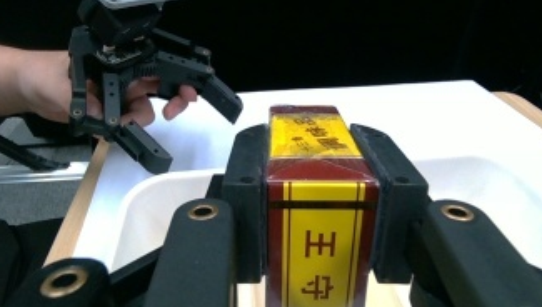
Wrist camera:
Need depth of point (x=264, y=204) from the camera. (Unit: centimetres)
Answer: 8.2
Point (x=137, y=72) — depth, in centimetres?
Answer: 27.9
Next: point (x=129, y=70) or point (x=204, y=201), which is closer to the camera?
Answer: point (x=204, y=201)
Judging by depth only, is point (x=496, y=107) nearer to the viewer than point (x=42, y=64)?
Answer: no
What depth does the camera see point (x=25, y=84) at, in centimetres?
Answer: 30.3
